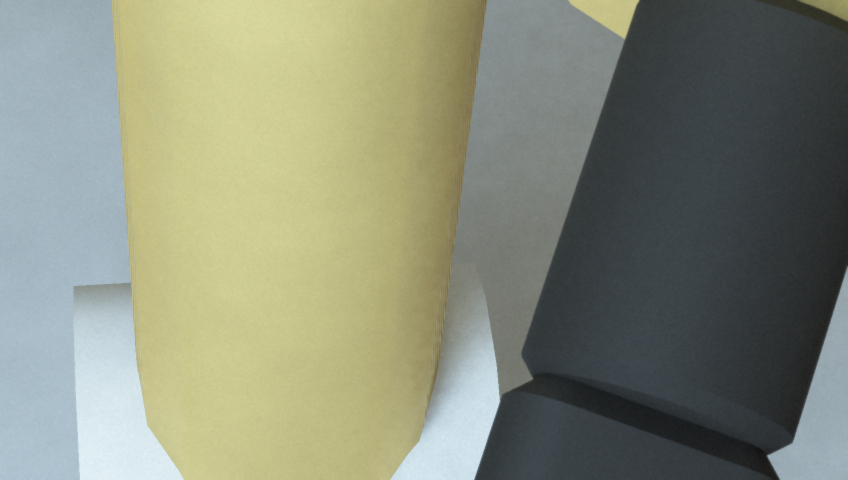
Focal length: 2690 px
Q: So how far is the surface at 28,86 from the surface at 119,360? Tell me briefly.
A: approx 32.5cm
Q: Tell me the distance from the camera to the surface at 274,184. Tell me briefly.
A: I'd say 57.6cm.
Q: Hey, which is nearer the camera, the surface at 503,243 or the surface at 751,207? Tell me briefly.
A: That would be the surface at 751,207.
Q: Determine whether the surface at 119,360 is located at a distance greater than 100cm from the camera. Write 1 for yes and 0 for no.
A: 0
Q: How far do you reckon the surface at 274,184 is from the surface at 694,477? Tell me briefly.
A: Straight line: 17.4cm.
